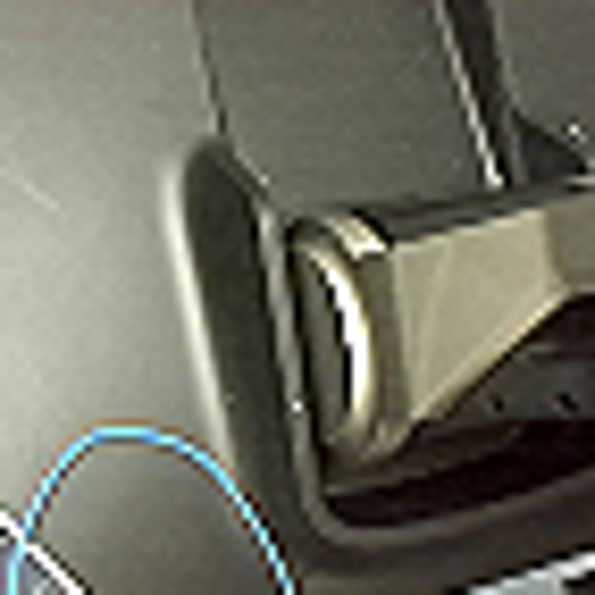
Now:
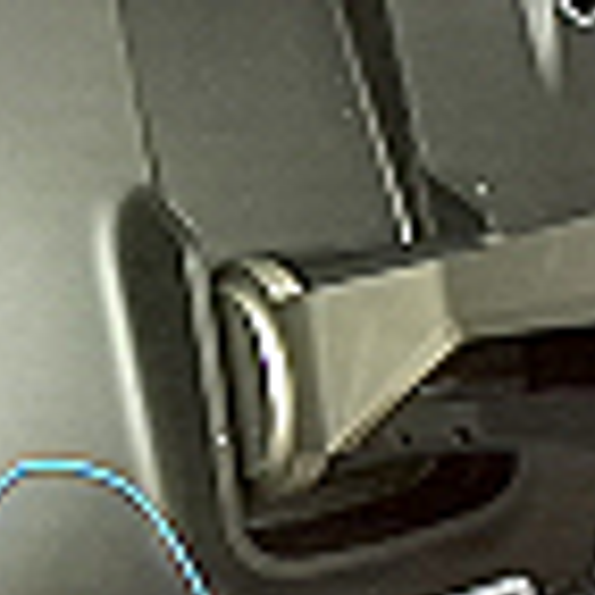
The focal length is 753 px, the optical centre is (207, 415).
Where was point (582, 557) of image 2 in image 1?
out of view
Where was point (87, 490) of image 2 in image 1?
[158, 457]
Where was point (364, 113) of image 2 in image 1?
[448, 52]
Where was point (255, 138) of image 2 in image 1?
[329, 83]
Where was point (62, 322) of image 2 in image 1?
[130, 286]
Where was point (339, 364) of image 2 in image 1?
[425, 325]
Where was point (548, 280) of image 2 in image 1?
out of view
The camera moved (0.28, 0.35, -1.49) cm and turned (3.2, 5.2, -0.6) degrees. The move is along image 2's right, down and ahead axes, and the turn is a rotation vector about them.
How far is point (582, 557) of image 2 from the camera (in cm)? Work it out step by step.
Match in image 1: out of view, so can't triangulate
Depth ≈ 50.9 cm
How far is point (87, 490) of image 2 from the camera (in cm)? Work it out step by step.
Match in image 1: (158, 457)
Lens distortion: small
With the camera's turn undone = (158, 457) rotated by (-3.2, -5.2, 0.6) degrees = (88, 499)
Shift in y = 499 − 490 = 9 px, too small to triangulate
Depth ≈ 38.6 cm
